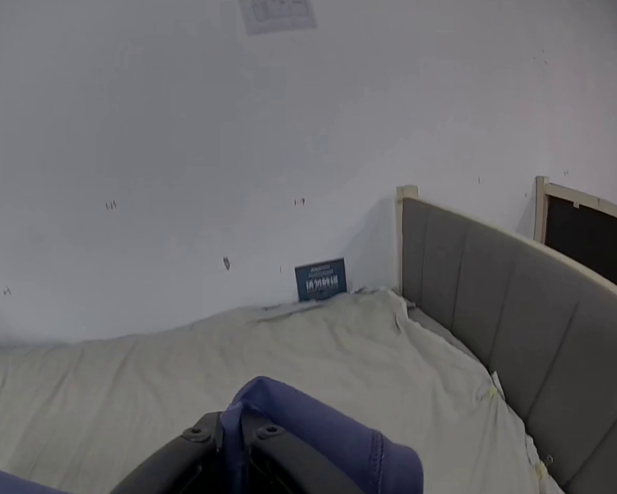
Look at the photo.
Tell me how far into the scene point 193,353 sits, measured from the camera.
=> 740 millimetres.
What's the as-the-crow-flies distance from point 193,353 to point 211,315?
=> 259 millimetres.
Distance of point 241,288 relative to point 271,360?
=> 384 millimetres.
